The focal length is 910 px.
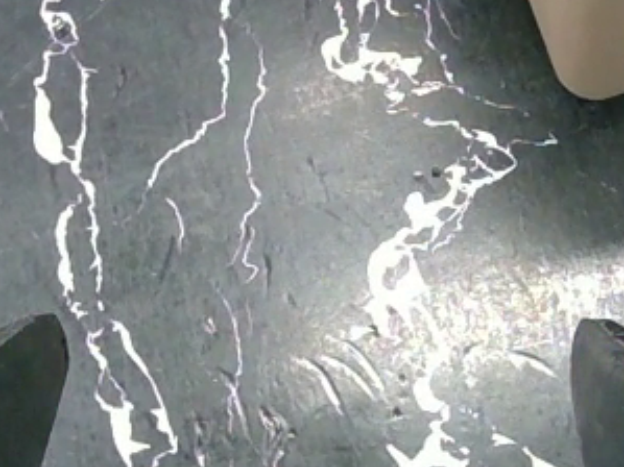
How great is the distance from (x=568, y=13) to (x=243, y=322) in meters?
0.130

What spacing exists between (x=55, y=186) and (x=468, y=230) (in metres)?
0.133

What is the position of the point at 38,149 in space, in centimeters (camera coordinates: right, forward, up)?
(-8.9, 29.9, 2.8)

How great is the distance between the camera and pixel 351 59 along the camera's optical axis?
0.280 meters

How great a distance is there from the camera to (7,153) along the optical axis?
30.1 cm

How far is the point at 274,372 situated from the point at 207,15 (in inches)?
4.60

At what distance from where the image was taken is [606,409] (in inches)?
4.96

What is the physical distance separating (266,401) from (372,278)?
0.047 meters

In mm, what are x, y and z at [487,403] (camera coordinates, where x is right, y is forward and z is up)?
(49, 249, -47)

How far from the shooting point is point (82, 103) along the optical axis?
0.979 ft

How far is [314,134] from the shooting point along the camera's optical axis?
0.278m

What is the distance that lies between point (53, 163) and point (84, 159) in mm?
11

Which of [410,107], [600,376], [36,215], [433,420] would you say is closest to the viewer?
[600,376]

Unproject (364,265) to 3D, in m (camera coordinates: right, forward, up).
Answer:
(0.016, 0.266, -0.009)

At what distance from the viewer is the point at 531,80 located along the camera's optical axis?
0.265m

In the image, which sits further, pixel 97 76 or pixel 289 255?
pixel 97 76

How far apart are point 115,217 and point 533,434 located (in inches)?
5.60

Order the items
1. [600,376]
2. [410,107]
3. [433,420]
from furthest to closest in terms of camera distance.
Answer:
[410,107], [433,420], [600,376]

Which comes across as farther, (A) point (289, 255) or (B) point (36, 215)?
(B) point (36, 215)

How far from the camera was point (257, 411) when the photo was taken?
264mm

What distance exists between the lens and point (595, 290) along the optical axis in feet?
0.816

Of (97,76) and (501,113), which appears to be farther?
(97,76)

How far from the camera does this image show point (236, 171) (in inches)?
11.06
